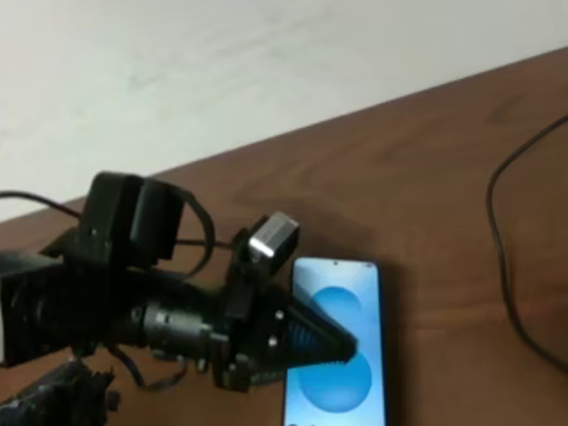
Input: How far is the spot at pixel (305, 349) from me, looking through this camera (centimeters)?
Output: 41.6cm
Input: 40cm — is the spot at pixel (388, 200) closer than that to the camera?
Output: no
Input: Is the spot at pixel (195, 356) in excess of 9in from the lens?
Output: yes
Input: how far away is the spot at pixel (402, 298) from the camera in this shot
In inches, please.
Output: 20.6in
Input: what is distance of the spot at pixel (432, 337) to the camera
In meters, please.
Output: 0.483m
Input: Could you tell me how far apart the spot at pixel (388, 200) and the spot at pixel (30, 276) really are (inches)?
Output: 14.4in
